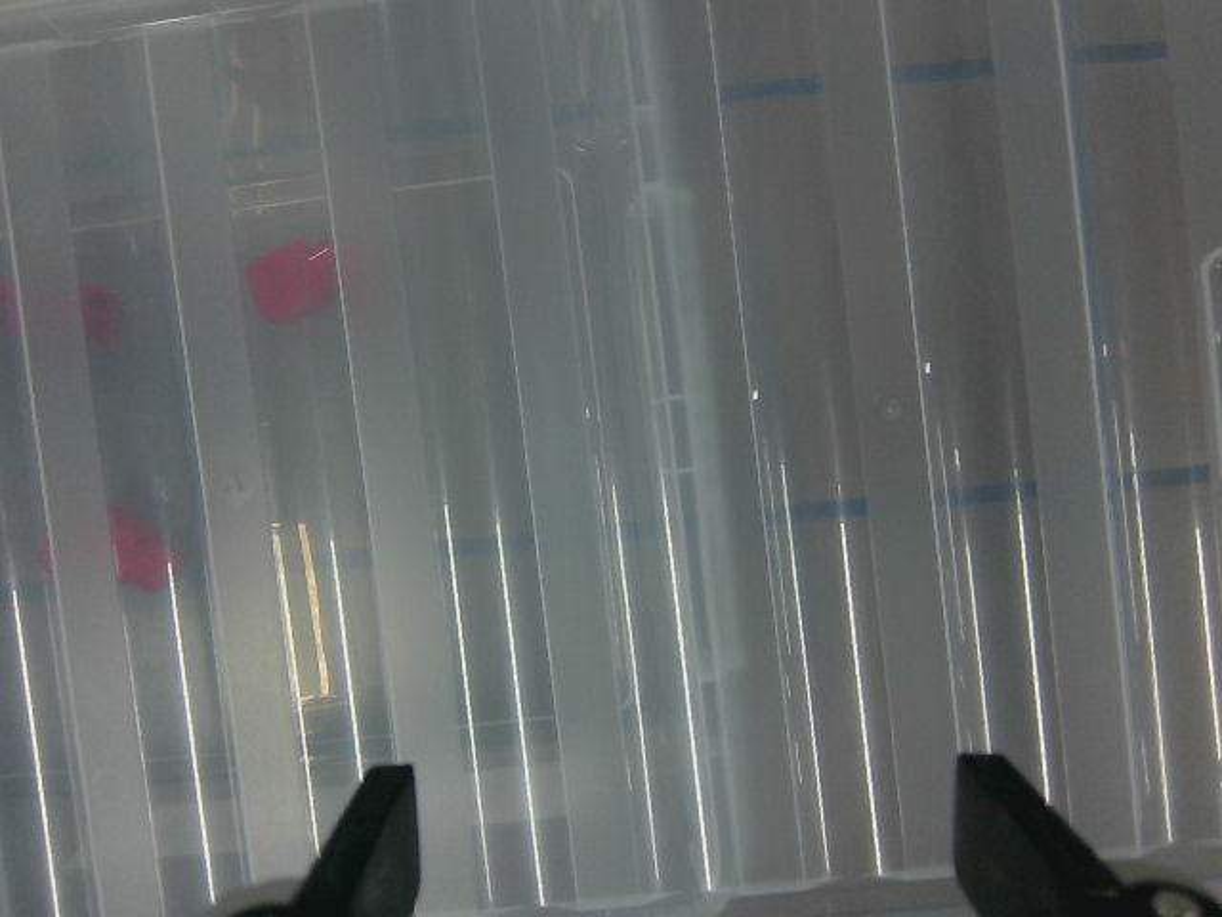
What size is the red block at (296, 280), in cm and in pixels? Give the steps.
True size ~ 4.9 cm
Opposite edges: (255, 297), (335, 265)
Size in the image = sqrt((335 - 255)**2 + (297 - 265)**2) = 86 px
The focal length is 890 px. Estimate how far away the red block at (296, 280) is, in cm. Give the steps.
Depth = focal length * true size / size in the image = 890 * 4.9 / 86 = 50.7 cm
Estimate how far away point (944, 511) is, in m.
0.507
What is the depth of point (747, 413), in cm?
50.7
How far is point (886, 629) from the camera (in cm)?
51.0
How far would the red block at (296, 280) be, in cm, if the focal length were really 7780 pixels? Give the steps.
Depth = focal length * true size / size in the image = 7780 * 4.9 / 86 = 443.3 cm
